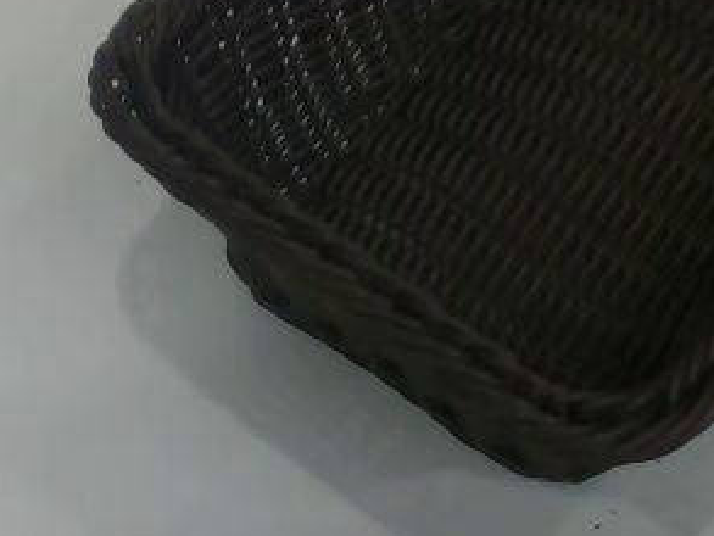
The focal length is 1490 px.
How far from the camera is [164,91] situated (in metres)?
0.429

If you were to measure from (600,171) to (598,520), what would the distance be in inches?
4.89

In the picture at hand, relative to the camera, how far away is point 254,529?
1.440 ft

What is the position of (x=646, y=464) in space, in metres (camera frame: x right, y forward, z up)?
(0.087, 0.443, -0.059)

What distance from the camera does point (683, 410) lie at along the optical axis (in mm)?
351

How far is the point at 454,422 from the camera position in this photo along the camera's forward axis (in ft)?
1.457

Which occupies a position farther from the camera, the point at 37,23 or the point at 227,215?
the point at 37,23

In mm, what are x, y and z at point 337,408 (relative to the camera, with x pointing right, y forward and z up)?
(-6, 461, -43)

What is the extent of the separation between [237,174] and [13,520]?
0.435ft

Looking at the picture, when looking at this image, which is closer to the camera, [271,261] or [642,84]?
[271,261]

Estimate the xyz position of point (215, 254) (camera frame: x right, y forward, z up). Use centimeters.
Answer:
(-4.6, 49.7, 0.4)

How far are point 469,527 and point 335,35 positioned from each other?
0.165 metres

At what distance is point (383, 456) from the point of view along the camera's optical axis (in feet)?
1.477

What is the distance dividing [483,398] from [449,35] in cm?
20.8

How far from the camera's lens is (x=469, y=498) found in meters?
0.440

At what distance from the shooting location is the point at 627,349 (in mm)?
456

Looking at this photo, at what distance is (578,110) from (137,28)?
0.162 m

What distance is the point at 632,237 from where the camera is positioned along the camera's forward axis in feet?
1.574

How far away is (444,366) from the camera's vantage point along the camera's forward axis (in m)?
0.360

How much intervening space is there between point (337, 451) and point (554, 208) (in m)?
0.110
